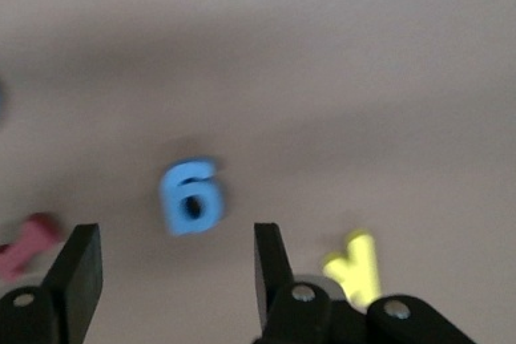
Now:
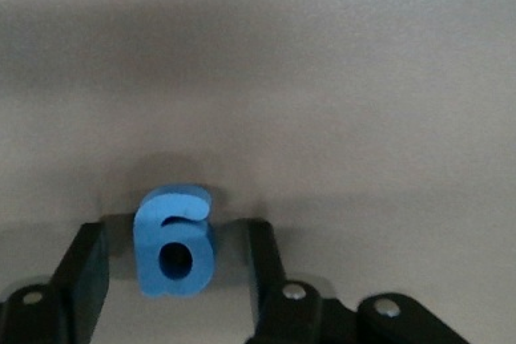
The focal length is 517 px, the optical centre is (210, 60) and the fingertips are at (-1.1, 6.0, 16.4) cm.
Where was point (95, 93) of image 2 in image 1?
[131, 101]
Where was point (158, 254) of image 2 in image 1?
[179, 205]
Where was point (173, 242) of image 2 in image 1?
[190, 196]
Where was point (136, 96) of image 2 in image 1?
[158, 100]
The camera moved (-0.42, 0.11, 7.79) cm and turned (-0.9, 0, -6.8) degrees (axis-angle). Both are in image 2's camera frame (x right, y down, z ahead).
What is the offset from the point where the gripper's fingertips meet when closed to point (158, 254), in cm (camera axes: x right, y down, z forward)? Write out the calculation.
In image 1: (179, 205)
Lens distortion: small
With the camera's turn undone = (179, 205) rotated by (0.9, 0, 6.8) degrees = (163, 192)
Disparity in y = 192 - 254 = -62 px
Pixels from centre = 192 - 60 = 132 px
Depth = (focal length · move down - pixels from centre · move ahead) / disparity = (517 · 0.11 - 132 · 7.79) / (-62) = (56.87 - 1028.28) / (-62) = -971.41 / (-62) = 15.7 cm
Right of the camera = (x - centre x) · depth / focal length = (158 - 210) · 15.7 / 517 = -1.6 cm
Down from the camera = (y - centre y) · depth / focal length = (254 - 60) · 15.7 / 517 = 5.9 cm
From the fingertips = (right, down, depth) - fingertips = (-1.6, 5.9, 15.7) - (-1.1, 6.0, 16.4) = (-0.5, -0.1, -0.7) cm
Between the fingers? yes
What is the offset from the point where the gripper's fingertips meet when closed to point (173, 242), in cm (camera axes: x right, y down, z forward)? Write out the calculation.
In image 1: (190, 196)
Lens distortion: small
With the camera's turn undone = (190, 196) rotated by (0.9, 0, 6.8) degrees = (175, 184)
Disparity in y = 184 - 242 = -58 px
Pixels from centre = 184 - 60 = 124 px
Depth = (focal length · move down - pixels from centre · move ahead) / disparity = (517 · 0.11 - 124 · 7.79) / (-58) = (56.87 - 965.96) / (-58) = -909.09 / (-58) = 15.7 cm
Right of the camera = (x - centre x) · depth / focal length = (173 - 210) · 15.7 / 517 = -1.1 cm
Down from the camera = (y - centre y) · depth / focal length = (242 - 60) · 15.7 / 517 = 5.5 cm
From the fingertips = (right, down, depth) - fingertips = (-1.1, 5.5, 15.7) - (-1.1, 6.0, 16.4) = (0.0, -0.5, -0.7) cm
Between the fingers? yes
